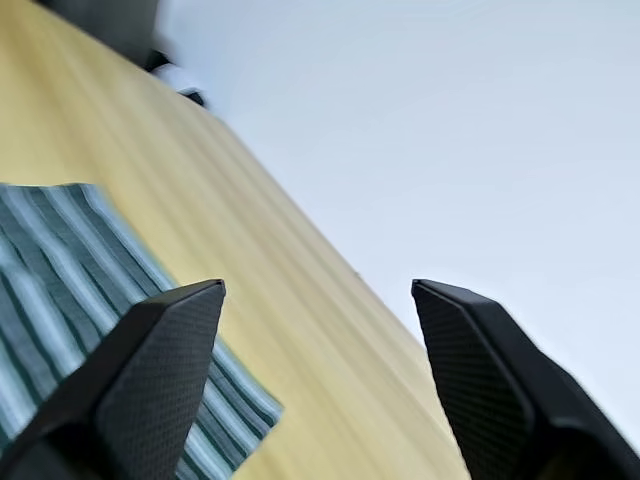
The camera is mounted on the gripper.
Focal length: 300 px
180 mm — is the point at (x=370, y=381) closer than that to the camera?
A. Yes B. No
B
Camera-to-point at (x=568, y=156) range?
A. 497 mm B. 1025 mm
A
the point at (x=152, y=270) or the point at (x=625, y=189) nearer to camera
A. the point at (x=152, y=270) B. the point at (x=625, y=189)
A
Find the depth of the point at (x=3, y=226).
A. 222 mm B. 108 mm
A
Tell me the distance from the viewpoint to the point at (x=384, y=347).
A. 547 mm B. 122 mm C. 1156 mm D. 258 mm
A
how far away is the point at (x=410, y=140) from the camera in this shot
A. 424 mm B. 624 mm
B
